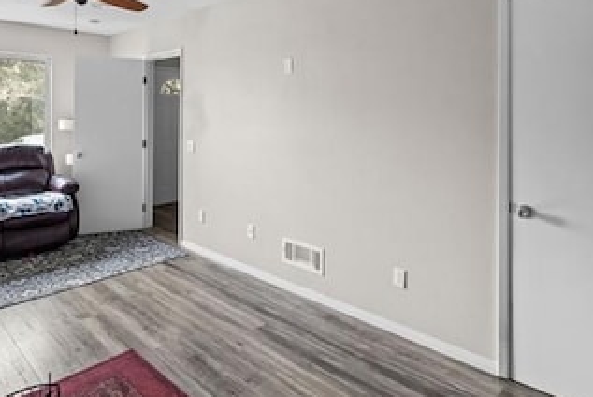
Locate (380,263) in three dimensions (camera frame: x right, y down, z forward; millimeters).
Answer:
(539, 388, 3111)

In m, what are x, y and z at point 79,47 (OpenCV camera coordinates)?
(-3.00, -2.07, 5.50)

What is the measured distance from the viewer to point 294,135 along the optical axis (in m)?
3.49

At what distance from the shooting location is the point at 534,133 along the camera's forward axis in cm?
235

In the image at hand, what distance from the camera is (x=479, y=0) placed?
239 centimetres

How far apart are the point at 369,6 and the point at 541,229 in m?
1.68

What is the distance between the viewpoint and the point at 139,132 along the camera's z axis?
5.16 meters

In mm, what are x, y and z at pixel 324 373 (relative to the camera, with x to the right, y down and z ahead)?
(131, 920, 2653)

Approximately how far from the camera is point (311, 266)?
3.55m

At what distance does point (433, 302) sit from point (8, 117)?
17.2ft

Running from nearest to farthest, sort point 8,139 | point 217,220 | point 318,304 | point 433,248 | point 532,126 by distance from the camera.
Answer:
point 532,126 → point 433,248 → point 318,304 → point 217,220 → point 8,139

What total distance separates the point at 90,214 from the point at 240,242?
2067 millimetres

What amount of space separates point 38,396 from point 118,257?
216 cm

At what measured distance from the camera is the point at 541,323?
2.51 metres

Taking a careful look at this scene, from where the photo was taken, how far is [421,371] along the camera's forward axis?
2.71 m

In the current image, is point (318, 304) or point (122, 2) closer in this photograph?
point (122, 2)

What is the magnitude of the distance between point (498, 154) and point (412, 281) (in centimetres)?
97

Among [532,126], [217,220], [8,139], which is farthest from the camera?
[8,139]

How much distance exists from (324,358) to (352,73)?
181 centimetres

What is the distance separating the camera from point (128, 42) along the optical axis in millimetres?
5322

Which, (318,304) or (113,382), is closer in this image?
(113,382)

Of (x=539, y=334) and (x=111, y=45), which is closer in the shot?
(x=539, y=334)

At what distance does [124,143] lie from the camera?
5.08m
